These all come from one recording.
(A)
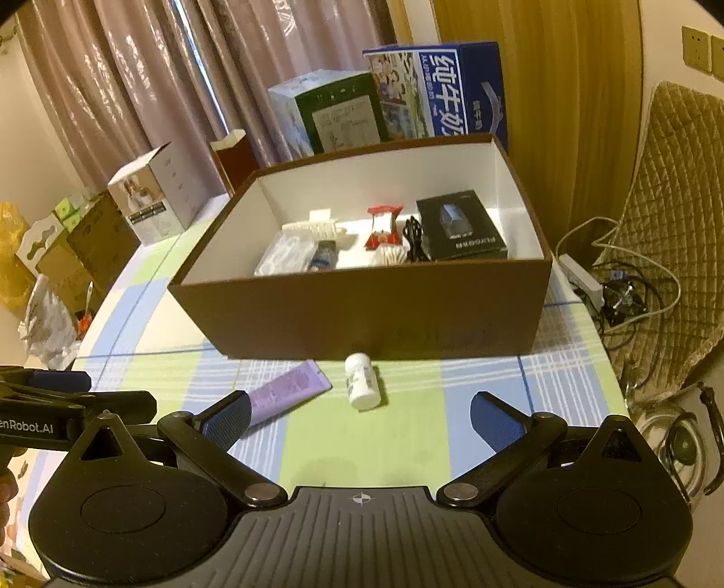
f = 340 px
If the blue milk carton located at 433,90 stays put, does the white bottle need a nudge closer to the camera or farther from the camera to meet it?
Farther.
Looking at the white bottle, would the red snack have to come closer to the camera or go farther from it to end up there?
Closer.
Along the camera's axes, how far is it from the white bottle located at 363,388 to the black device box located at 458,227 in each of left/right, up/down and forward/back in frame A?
4.2 inches right; 6.3 inches up; 2.9 inches forward.
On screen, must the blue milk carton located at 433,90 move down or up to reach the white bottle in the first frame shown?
Down.
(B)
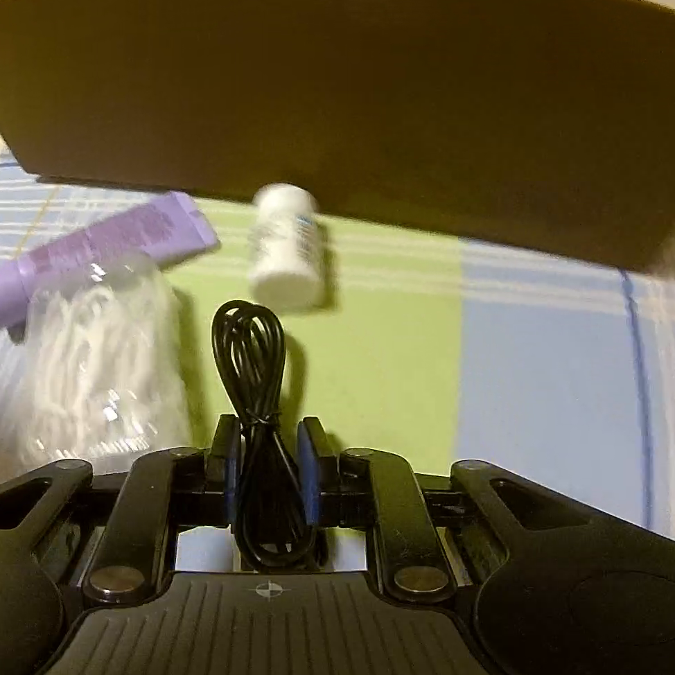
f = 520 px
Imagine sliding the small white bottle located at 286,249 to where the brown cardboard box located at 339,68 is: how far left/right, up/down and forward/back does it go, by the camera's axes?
0.7 inches right; 2.3 inches up; 1.3 inches back.
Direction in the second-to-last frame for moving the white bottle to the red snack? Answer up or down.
Up.
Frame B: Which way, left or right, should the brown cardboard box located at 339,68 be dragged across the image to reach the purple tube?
Left.
